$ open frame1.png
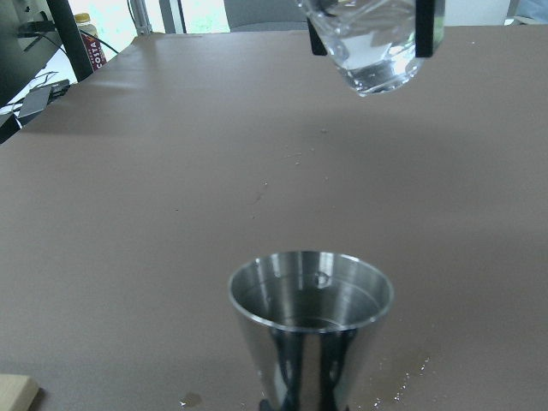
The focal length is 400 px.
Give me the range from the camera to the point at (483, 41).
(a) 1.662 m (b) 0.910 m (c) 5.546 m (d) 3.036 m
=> b
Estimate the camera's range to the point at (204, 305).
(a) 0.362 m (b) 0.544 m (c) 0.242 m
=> a
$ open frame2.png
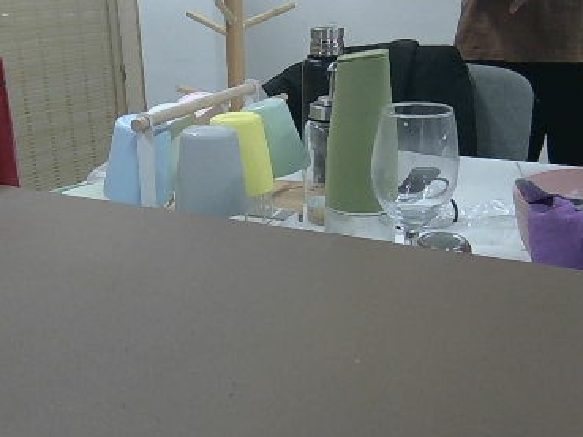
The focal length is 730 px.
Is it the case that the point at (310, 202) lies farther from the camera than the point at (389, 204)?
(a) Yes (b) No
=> a
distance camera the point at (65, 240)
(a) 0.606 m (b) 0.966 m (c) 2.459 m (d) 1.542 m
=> a
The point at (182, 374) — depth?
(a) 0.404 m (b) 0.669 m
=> a
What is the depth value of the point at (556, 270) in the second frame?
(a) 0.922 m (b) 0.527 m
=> b
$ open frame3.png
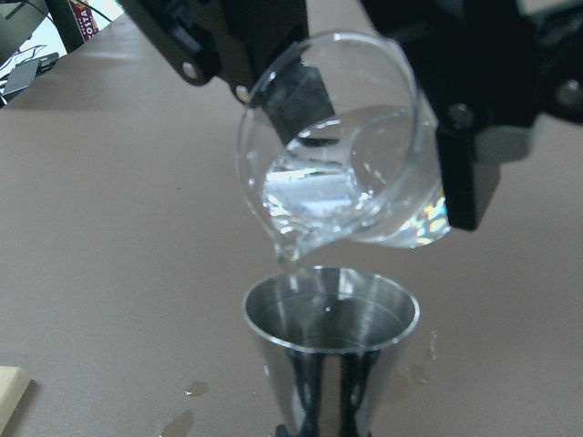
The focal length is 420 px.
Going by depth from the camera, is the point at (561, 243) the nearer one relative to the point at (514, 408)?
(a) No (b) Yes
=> a
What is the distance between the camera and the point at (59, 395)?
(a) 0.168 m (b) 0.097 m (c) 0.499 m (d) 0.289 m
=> d
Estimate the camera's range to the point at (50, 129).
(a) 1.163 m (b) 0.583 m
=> b
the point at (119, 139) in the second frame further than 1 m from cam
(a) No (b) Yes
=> a
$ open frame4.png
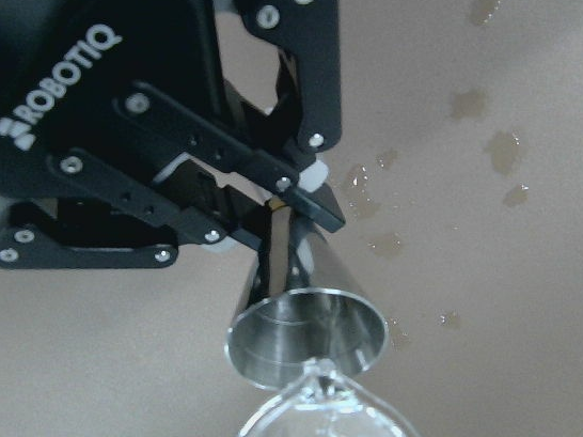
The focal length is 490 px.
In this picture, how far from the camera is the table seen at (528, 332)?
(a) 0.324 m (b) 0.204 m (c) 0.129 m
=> a
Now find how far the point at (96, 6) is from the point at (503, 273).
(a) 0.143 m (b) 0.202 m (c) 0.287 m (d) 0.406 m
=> c
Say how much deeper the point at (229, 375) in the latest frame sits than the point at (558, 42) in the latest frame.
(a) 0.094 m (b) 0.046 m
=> a
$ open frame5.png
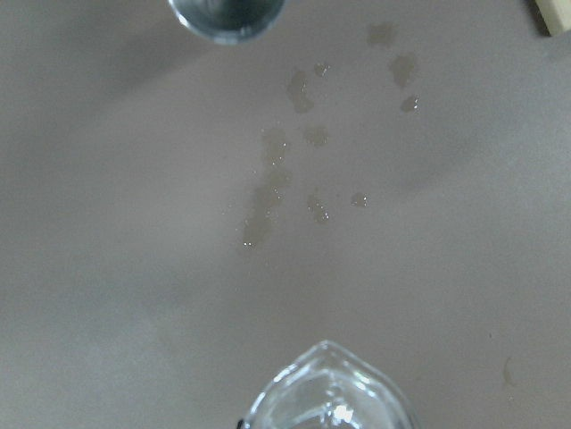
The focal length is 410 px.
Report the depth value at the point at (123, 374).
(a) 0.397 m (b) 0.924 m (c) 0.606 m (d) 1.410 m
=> a
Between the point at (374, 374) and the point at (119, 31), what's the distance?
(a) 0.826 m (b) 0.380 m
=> b
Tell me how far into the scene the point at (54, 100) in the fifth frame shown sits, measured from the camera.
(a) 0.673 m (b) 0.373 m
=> b
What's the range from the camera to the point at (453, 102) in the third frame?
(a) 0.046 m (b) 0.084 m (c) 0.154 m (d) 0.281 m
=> b
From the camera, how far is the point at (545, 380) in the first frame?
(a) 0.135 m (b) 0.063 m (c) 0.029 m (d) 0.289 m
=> d
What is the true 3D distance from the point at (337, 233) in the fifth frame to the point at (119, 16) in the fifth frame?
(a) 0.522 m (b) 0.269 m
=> b
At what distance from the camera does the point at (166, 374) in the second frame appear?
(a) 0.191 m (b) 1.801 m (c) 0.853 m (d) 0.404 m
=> d
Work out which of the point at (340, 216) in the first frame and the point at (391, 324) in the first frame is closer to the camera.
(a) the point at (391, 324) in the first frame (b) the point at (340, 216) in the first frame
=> a
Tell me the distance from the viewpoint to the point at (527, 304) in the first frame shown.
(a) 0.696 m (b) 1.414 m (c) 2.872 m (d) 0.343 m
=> d
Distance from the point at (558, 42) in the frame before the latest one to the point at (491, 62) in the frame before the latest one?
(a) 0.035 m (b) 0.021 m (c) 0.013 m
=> a
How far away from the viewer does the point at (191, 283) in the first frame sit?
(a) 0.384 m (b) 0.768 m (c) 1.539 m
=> a
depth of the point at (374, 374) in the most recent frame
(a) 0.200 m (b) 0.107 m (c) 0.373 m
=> c
